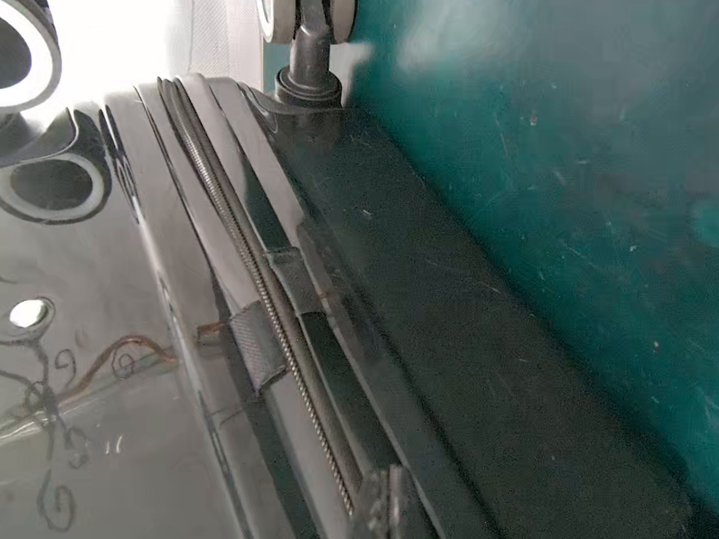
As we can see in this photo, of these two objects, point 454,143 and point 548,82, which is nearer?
point 548,82

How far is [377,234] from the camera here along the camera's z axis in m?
0.177

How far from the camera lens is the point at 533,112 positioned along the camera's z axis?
0.504ft

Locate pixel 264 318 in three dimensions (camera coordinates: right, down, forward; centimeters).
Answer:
(-3.4, 1.7, 14.2)

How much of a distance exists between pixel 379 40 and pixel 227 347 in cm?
17.9

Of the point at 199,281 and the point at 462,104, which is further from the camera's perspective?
the point at 462,104

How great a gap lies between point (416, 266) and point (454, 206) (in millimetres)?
54

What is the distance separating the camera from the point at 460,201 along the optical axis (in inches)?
7.99

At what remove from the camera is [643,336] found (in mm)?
138

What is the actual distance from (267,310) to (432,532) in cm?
8.5

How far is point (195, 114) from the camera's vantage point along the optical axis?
202 millimetres

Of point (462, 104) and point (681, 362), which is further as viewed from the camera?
point (462, 104)

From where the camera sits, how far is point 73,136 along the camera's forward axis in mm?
193

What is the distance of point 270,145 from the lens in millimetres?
197

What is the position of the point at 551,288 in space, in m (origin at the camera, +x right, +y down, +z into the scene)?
(0.084, 0.008, 0.168)

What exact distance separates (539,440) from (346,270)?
0.295ft

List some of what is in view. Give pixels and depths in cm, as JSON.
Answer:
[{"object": "zip", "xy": [270, 317], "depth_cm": 14.2}]

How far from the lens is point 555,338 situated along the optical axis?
17.4 cm
